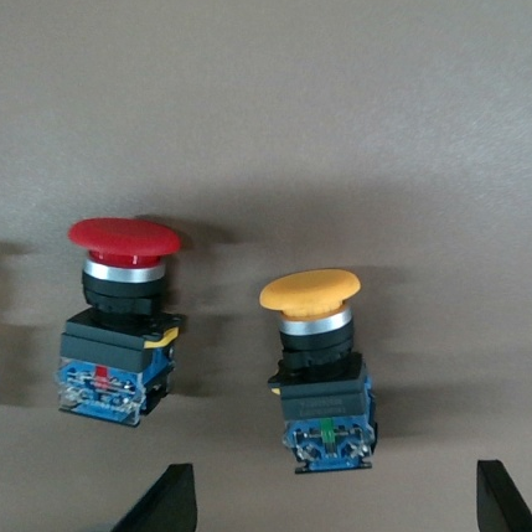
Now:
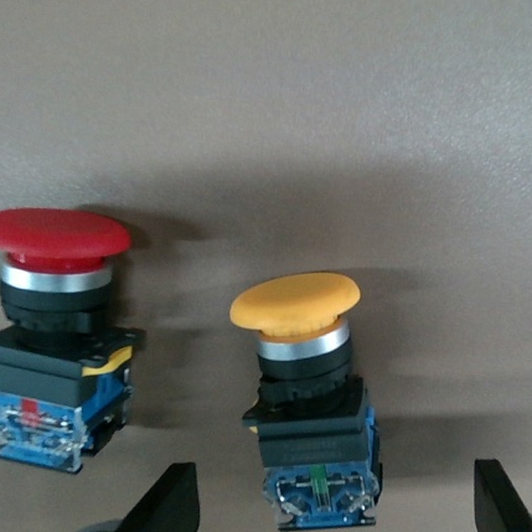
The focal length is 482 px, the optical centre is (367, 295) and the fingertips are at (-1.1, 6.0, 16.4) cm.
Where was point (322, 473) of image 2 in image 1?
[329, 426]
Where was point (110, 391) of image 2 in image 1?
[160, 363]
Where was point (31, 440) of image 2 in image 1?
[101, 400]
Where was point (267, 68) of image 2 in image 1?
[287, 110]
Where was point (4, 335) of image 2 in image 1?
[82, 316]
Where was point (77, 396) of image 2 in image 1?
[140, 363]
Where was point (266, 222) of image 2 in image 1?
[285, 229]
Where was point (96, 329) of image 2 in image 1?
[153, 312]
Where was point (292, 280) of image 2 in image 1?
[306, 275]
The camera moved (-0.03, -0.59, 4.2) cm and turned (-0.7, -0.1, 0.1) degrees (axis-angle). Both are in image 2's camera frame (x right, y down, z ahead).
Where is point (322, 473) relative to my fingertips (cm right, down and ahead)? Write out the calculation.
Match in image 1: (329, 426)
Lens distortion: small
Without the rotation = (329, 426) rotated by (0.7, 0.1, -0.1) degrees = (330, 420)
Parallax in y = 420 - 473 = -53 px
Pixels from centre = 420 - 295 = 125 px
Depth = (focal length * move down - pixels from centre * move ahead) / parallax = (482 * (-0.59) - 125 * 4.2) / (-53) = (-284.38 - 525) / (-53) = -809.38 / (-53) = 15.3 cm
Right of the camera = (x - centre x) * depth / focal length = (322 - 367) * 15.3 / 482 = -1.4 cm
Down from the camera = (y - centre y) * depth / focal length = (473 - 295) * 15.3 / 482 = 5.7 cm
Offset = (right, down, depth) - fingertips = (-1.4, 5.7, 15.3) - (-1.1, 6.0, 16.4) = (-0.3, -0.3, -1.1) cm
If I closed now, would that point be between the fingertips? yes
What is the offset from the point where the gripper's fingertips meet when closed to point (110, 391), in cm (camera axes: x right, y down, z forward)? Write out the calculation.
Match in image 1: (160, 363)
Lens distortion: small
Without the rotation = (160, 363) rotated by (0.7, 0.1, -0.1) degrees = (161, 357)
Parallax in x = 161 - 110 = 51 px
Pixels from centre = 161 - 367 = -206 px
Depth = (focal length * move right - pixels from centre * move ahead) / parallax = (482 * (-0.03) - (-206) * 4.2) / 51 = (-14.46 - (-865.2)) / 51 = 850.74 / 51 = 16.7 cm
Right of the camera = (x - centre x) * depth / focal length = (110 - 367) * 16.7 / 482 = -8.9 cm
Down from the camera = (y - centre y) * depth / focal length = (391 - 295) * 16.7 / 482 = 3.3 cm
Offset = (right, down, depth) - fingertips = (-8.9, 3.3, 16.7) - (-1.1, 6.0, 16.4) = (-7.8, -2.7, 0.3) cm
If I closed now, would that point be between the fingertips? no
